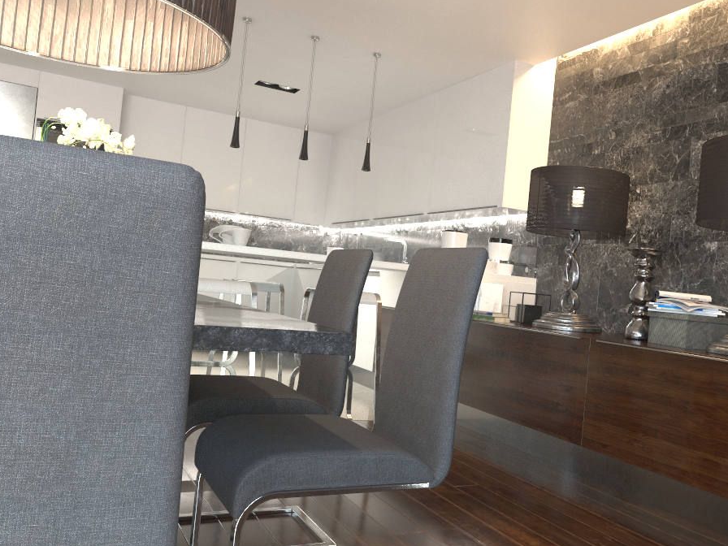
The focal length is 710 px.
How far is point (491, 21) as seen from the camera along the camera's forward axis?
14.0ft

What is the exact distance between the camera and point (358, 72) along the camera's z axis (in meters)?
5.70

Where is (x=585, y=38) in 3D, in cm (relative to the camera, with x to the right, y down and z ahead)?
(138, -146, 432)

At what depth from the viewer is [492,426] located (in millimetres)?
4189

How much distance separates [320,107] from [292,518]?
5.08 m

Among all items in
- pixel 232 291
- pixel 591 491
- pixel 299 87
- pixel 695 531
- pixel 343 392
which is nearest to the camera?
pixel 343 392

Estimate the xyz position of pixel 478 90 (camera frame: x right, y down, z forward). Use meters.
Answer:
(0.86, -1.38, 5.33)

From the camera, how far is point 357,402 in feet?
16.9

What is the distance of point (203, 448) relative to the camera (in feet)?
5.78

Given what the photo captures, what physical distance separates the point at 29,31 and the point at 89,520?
1552 mm

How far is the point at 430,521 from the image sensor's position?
8.60ft

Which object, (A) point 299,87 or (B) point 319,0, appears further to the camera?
(A) point 299,87

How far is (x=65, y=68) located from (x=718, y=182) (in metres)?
5.83

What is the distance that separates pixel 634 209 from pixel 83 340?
387 centimetres

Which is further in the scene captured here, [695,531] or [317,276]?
[317,276]

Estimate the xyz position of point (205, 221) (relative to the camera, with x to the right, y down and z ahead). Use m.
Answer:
(-1.71, -0.56, 8.10)

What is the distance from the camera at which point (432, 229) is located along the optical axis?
6.50 m

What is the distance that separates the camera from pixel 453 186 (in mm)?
5540

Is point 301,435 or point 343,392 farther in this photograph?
point 343,392

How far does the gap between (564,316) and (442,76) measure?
237 centimetres

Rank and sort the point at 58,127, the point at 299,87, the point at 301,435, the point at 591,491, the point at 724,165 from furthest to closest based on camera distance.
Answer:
the point at 58,127 → the point at 299,87 → the point at 591,491 → the point at 724,165 → the point at 301,435

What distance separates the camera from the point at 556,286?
4.79 metres

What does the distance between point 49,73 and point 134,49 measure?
555cm
